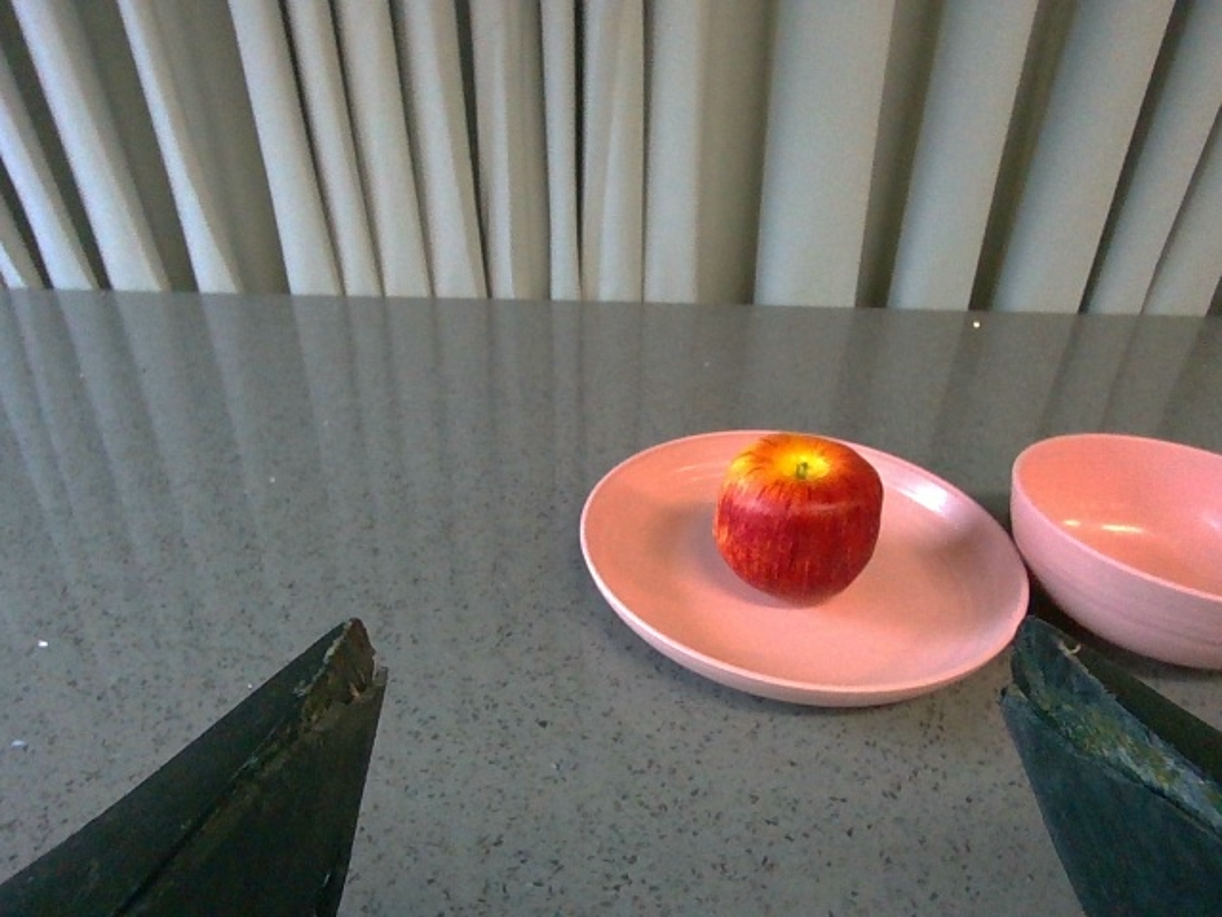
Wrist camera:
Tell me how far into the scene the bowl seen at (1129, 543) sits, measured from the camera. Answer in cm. 37.3 cm, roughly.
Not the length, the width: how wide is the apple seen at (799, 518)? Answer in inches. I'd say 2.6 in.
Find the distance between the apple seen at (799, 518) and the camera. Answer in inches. Roughly 11.9 in from the viewpoint.
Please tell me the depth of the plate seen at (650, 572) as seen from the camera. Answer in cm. The plate seen at (650, 572) sits about 35.0 cm away.
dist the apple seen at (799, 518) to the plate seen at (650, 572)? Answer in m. It's about 0.079 m.
